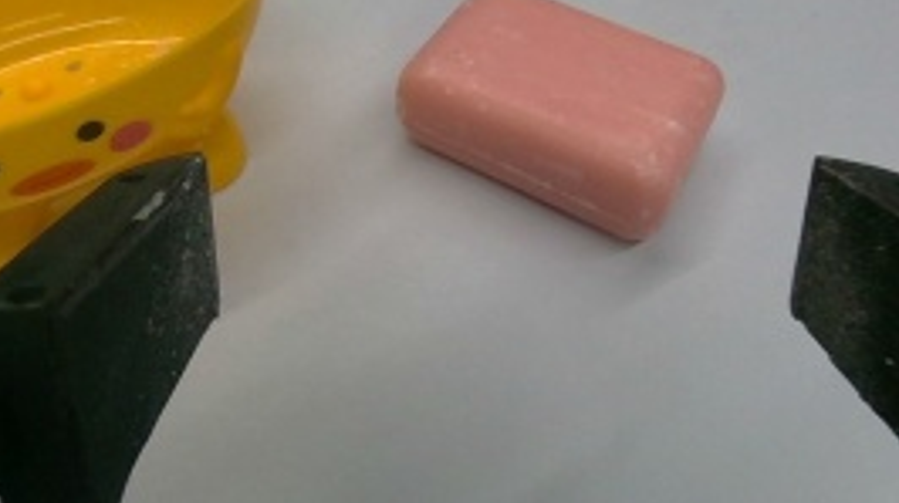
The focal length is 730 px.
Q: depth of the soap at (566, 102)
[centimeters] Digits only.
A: 18.3
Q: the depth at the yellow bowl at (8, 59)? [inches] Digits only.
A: 7.6
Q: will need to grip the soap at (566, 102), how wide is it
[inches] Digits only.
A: 2.9
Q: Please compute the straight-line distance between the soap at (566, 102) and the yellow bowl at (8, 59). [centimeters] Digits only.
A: 14.7
